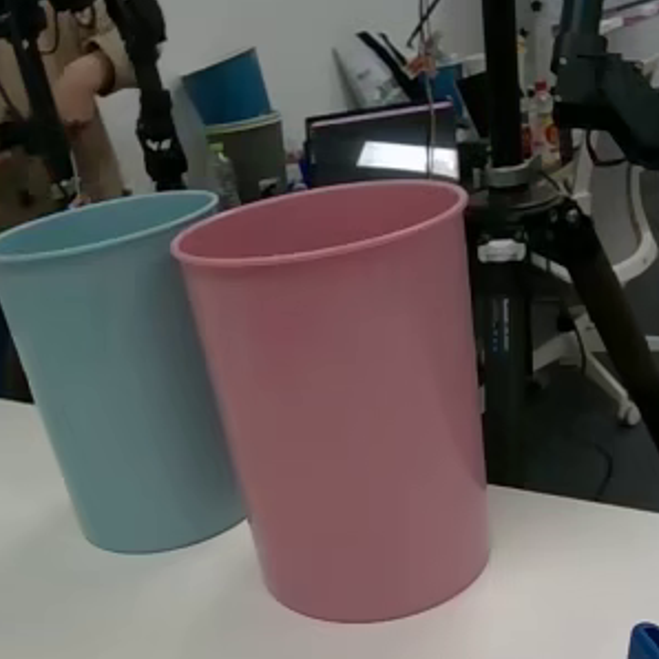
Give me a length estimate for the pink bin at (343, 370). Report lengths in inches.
10.5 inches.
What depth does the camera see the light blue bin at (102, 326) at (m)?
0.536 meters.
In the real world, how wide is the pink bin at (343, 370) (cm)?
13.9 centimeters.
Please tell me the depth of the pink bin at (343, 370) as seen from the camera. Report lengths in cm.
43.1 centimeters.
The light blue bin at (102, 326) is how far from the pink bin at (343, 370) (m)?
0.181 meters.
